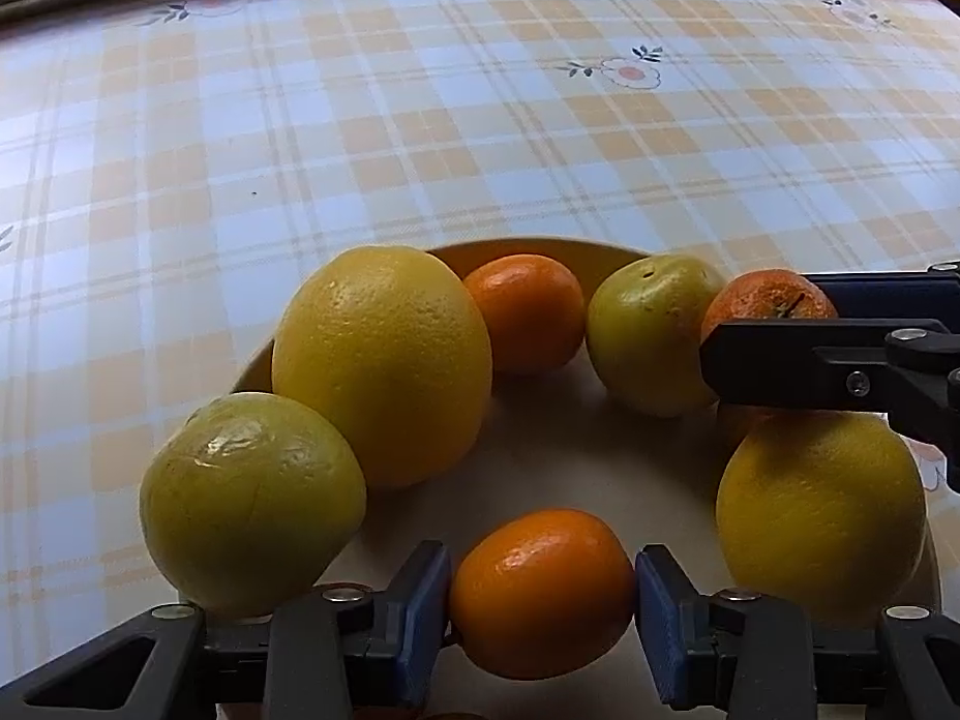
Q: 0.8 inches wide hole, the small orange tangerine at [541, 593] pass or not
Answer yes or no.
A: No.
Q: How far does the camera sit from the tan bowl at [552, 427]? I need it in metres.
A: 0.23
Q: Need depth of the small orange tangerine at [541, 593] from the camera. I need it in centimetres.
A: 13
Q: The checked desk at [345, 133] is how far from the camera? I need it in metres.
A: 0.30
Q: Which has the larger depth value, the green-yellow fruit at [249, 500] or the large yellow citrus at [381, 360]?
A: large yellow citrus
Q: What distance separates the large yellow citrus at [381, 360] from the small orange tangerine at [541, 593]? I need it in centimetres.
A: 7
